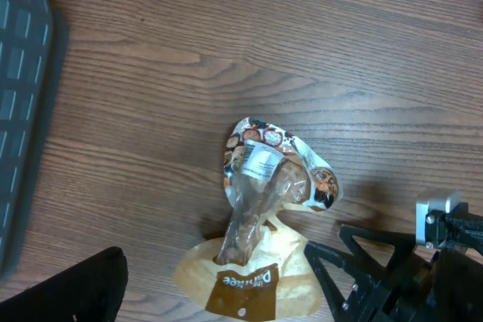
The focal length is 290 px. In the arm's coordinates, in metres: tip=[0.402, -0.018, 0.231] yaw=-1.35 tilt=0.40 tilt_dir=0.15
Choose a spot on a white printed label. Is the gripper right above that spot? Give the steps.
White printed label: at (261, 159)
Spot straight below the gripper: (268, 185)
Gap right in the image ~ -0.008 m
Gap up in the image ~ 0.025 m
Image right, in the arm's axes = (cos(yaw), sin(yaw)) = (cos(-1.35), sin(-1.35)) = (0.219, -0.976)
Image up, in the arm's axes = (-sin(yaw), cos(yaw)) = (0.976, 0.219)
Move = gap right * image right + gap up * image up = -0.008 * (0.219, -0.976) + 0.025 * (0.976, 0.219) = (0.023, 0.013) m
New position = tip + move = (0.402, -0.018) + (0.023, 0.013) = (0.425, -0.005) m
Length of the move = sqrt(0.023**2 + 0.013**2) = 0.026 m
Lined up (within 0.02 m)? 0.026 >= 0.02, so no
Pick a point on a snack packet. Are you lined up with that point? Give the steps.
Snack packet: at (243, 274)
Spot straight below the gripper: (268, 185)
Gap right in the image ~ -0.024 m
Gap up in the image ~ -0.089 m
Image right, in the arm's axes = (cos(yaw), sin(yaw)) = (cos(-1.35), sin(-1.35)) = (0.219, -0.976)
Image up, in the arm's axes = (-sin(yaw), cos(yaw)) = (0.976, 0.219)
Move = gap right * image right + gap up * image up = -0.024 * (0.219, -0.976) + (-0.089) * (0.976, 0.219) = (-0.092, 0.004) m
New position = tip + move = (0.402, -0.018) + (-0.092, 0.004) = (0.310, -0.014) m
Length of the move = sqrt((-0.092)**2 + 0.004**2) = 0.092 m
Lined up (within 0.02 m)? 0.092 >= 0.02, so no
